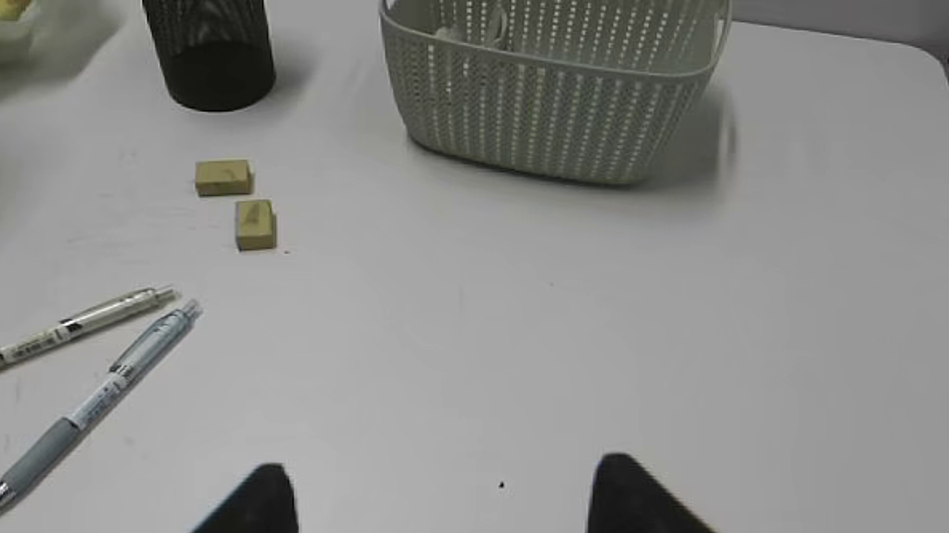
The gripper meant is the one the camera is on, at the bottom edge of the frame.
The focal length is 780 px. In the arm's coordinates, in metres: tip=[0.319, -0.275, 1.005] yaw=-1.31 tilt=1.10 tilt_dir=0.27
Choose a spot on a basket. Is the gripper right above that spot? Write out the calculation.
Basket: pixel (566, 88)
Going straight down, the gripper lands: below the picture
Gap right in the picture ≈ 0.074 m
Gap up in the picture ≈ 0.338 m
Picture right, in the arm's axes = (cos(yaw), sin(yaw)) = (cos(-1.31), sin(-1.31)) = (0.258, -0.966)
Picture up, in the arm's axes = (-sin(yaw), cos(yaw)) = (0.966, 0.258)
Move = gap right × picture right + gap up × picture up = 0.074 × (0.258, -0.966) + 0.338 × (0.966, 0.258) = (0.346, 0.016) m
Goal = tip + move = (0.319, -0.275) + (0.346, 0.016) = (0.665, -0.259) m
Distance to move = √(0.346² + 0.016²) = 0.346 m
Lined up (within 0.02 m)? 0.346 ≥ 0.02, so no
